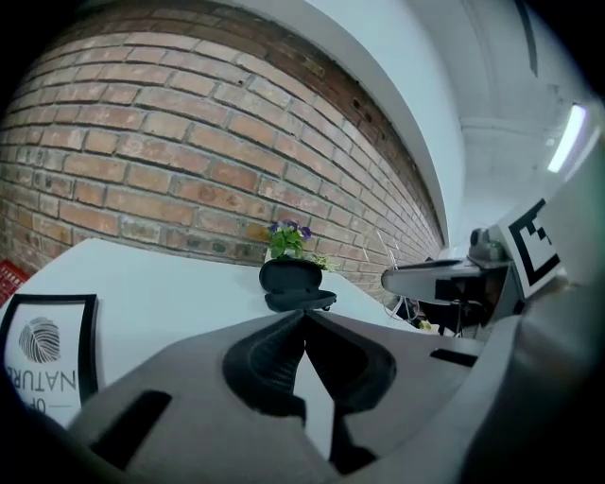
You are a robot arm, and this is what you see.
Please report the distance between the lens and the case near (293, 283).
Answer:
319 mm.
Please report the distance between the lens and the surface at (210, 175).
Answer:
266 mm.
I need to know which is nearer the camera, the surface at (337, 174) or the surface at (197, 202).
Answer:
The surface at (197, 202).
how far away is the surface at (319, 229) from the camera in this shot
Answer:
465 mm.
how far is the surface at (337, 174) from the case near (293, 283) in real life
Answer:
357 mm.
How much distance lies between the surface at (365, 236) and the surface at (288, 171), point to point?
Answer:
441 mm.
Find the distance between the surface at (373, 125) and the camera.
Answer:
437 mm.
How far off is the surface at (365, 236) from whoever took this picture?
Answer:
609 mm.
